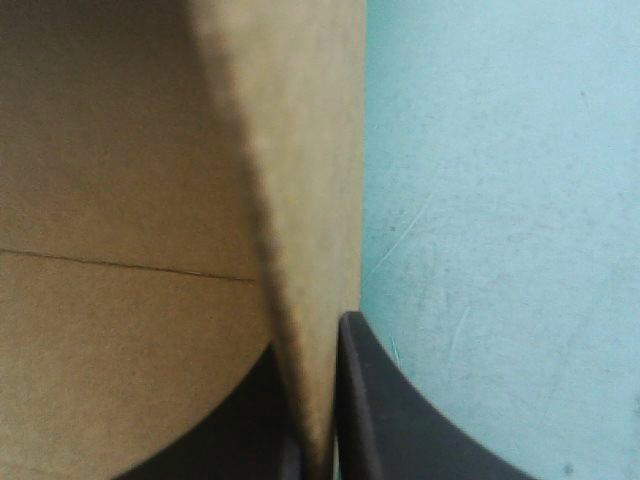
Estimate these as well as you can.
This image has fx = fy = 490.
Query: Between the spot at (311, 391) and the spot at (440, 109), how much farther out is the latter? [m] Tell me briefly.
Result: Approximately 0.172 m.
Query: From the camera, how far is the spot at (457, 287)? [m] Tell me briefly.
Result: The depth is 0.217 m.
Query: Distance from the spot at (440, 109) to the spot at (520, 94)? [m] Tell me briefly.
Result: 0.040 m or so.
Query: The spot at (475, 18): more than 0.46 m from the lens or not? Reply YES or NO.
Result: NO
Query: Is the spot at (348, 393) located more distant from the camera compared to the spot at (520, 94)? Reply YES or NO.
Result: NO
Query: From the camera, how far is the spot at (360, 325)? [m] Tell me briefly.
Result: Somewhere near 0.109 m.
